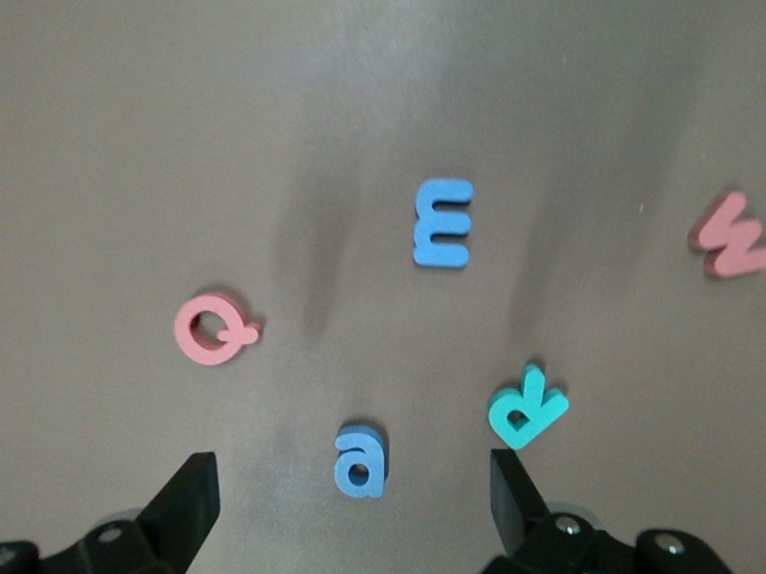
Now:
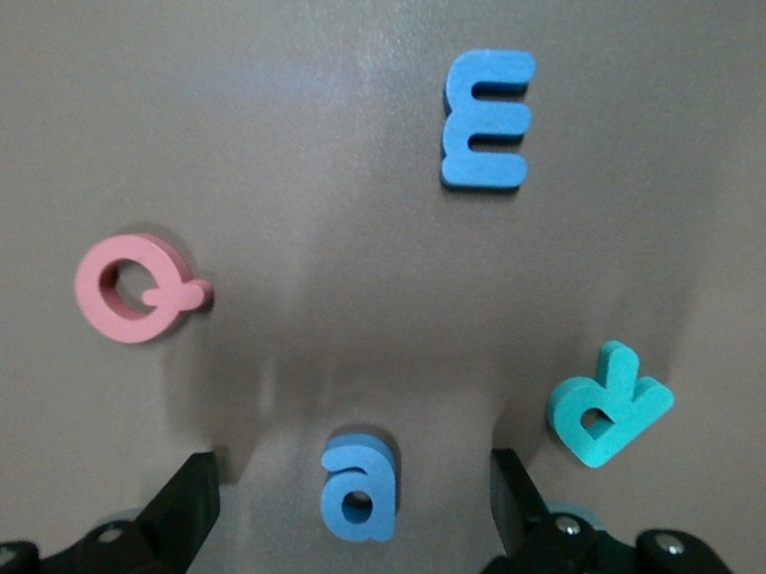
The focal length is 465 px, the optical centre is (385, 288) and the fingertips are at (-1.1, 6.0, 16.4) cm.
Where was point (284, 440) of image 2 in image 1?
[310, 429]
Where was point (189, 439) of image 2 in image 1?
[247, 428]
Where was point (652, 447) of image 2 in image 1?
[555, 436]
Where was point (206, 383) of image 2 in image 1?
[258, 390]
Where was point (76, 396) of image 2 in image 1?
[171, 399]
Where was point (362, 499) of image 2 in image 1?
[362, 469]
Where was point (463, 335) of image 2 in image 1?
[431, 360]
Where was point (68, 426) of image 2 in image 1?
[165, 420]
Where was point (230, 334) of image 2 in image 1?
[274, 358]
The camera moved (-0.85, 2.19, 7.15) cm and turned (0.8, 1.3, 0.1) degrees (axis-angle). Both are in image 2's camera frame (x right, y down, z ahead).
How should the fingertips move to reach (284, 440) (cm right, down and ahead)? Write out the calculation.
Same point in image 1: (310, 429)
Lens distortion: small
Without the rotation = (310, 429) rotated by (-0.8, -1.3, -0.1) degrees = (299, 437)
Disparity in x = 299 − 284 = 15 px
Pixels from centre = 299 − 385 = -86 px
Depth = (focal length × move right − pixels from centre × move ahead) / disparity = (465 × (-0.85) − (-86) × 7.15) / 15 = (-395.25 − (-614.9)) / 15 = 219.65 / 15 = 14.6 cm
Right of the camera = (x − centre x) × depth / focal length = (284 − 385) × 14.6 / 465 = -3.2 cm
Down from the camera = (y − centre y) × depth / focal length = (440 − 288) × 14.6 / 465 = 4.8 cm
Offset = (right, down, depth) − fingertips = (-3.2, 4.8, 14.6) − (-1.1, 6.0, 16.4) = (-2.1, -1.2, -1.8) cm
Between the fingers? maybe
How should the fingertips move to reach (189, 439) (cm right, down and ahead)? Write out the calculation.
Same point in image 1: (247, 428)
Lens distortion: small
Without the rotation = (247, 428) rotated by (-0.8, -1.3, -0.1) degrees = (235, 436)
Disparity in x = 235 − 189 = 46 px
Pixels from centre = 235 − 385 = -150 px
Depth = (focal length × move right − pixels from centre × move ahead) / disparity = (465 × (-0.85) − (-150) × 7.15) / 46 = (-395.25 − (-1072.5)) / 46 = 677.25 / 46 = 14.7 cm
Right of the camera = (x − centre x) × depth / focal length = (189 − 385) × 14.7 / 465 = -6.2 cm
Down from the camera = (y − centre y) × depth / focal length = (439 − 288) × 14.7 / 465 = 4.8 cm
Offset = (right, down, depth) − fingertips = (-6.2, 4.8, 14.7) − (-1.1, 6.0, 16.4) = (-5.1, -1.2, -1.7) cm
Between the fingers? no
